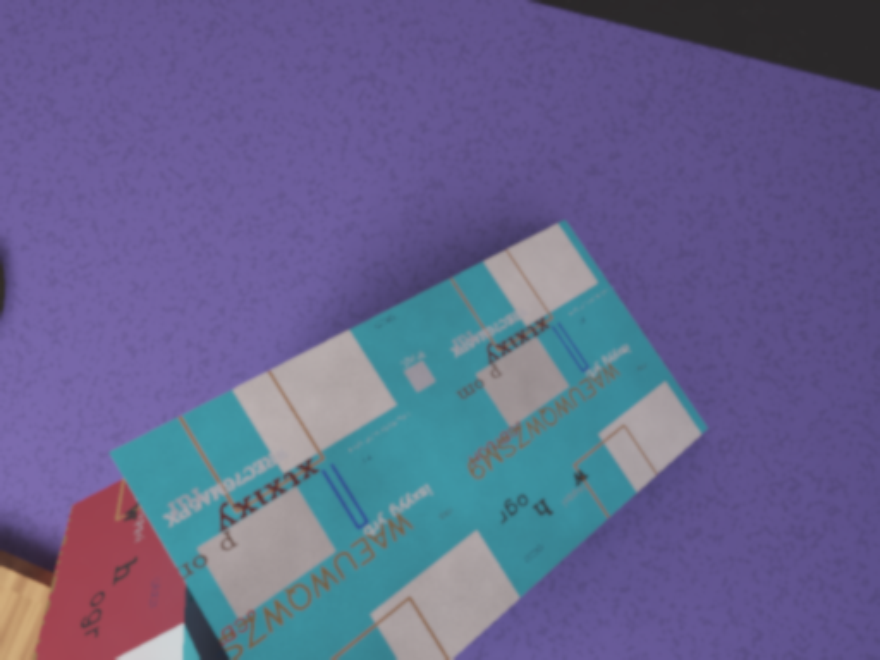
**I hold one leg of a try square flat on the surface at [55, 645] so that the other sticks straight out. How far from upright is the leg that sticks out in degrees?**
54°

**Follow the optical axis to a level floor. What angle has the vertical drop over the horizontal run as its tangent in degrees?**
84°

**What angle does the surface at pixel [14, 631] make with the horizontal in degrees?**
0°

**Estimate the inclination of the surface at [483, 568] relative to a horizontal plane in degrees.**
33°

